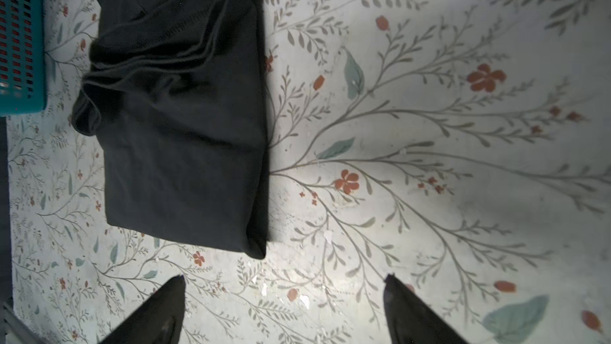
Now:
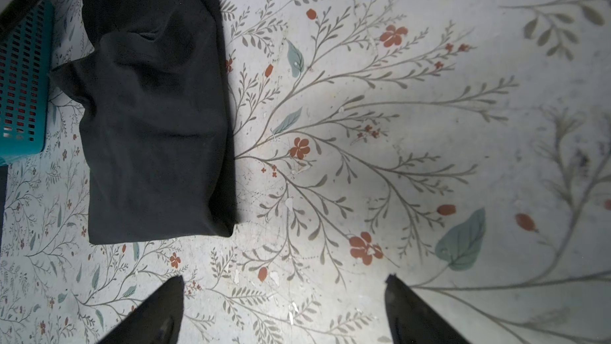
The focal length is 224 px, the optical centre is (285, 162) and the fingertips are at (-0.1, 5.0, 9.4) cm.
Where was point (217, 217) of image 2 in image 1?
[252, 242]
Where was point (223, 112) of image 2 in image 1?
[262, 125]
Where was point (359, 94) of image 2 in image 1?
[428, 140]
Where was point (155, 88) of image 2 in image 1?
[182, 84]
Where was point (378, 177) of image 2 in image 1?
[434, 235]
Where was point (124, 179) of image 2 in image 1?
[145, 174]
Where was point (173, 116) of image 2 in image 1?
[203, 119]
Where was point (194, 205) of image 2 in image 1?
[229, 229]
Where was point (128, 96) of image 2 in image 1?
[150, 86]
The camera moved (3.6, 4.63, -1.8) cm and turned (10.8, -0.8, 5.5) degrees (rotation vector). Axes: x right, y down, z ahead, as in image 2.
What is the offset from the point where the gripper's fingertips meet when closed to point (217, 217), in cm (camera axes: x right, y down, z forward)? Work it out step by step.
Match in image 1: (252, 242)
Lens distortion: small
Corrected for the turn = (252, 242) rotated by (-10.8, 0.8, -5.5) degrees = (263, 296)
Parallax in y = 296 − 217 = 79 px
Pixels from centre = 296 − 162 = 134 px
Depth = (focal length × move down − pixels from centre × move ahead) / parallax = (224 × 4.63 − 134 × (-1.8)) / 79 = (1037.12 − (-241.2)) / 79 = 1278.32 / 79 = 16.2 cm
Right of the camera ≈ -4.9 cm
Down from the camera ≈ 3.8 cm
Offset = (right, down, depth) − fingertips = (-4.9, 3.8, 16.2) − (-0.1, 5.0, 9.4) = (-4.8, -1.2, 6.8) cm
Is that point where the fingertips would close? no
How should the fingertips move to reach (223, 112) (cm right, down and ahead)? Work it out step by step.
Match in image 1: (262, 125)
Lens distortion: small
Corrected for the turn = (262, 125) rotated by (-10.8, 0.8, -5.5) degrees = (264, 170)
Parallax in y = 170 − 112 = 58 px
Pixels from centre = 170 − 162 = 8 px
Depth = (focal length × move down − pixels from centre × move ahead) / parallax = (224 × 4.63 − 8 × (-1.8)) / 58 = (1037.12 − (-14.4)) / 58 = 1051.52 / 58 = 18.1 cm
Right of the camera ≈ -4.9 cm
Down from the camera ≈ -3.7 cm
Offset = (right, down, depth) − fingertips = (-4.9, -3.7, 18.1) − (-0.1, 5.0, 9.4) = (-4.8, -8.7, 8.7) cm
Is that point where the fingertips would close? no
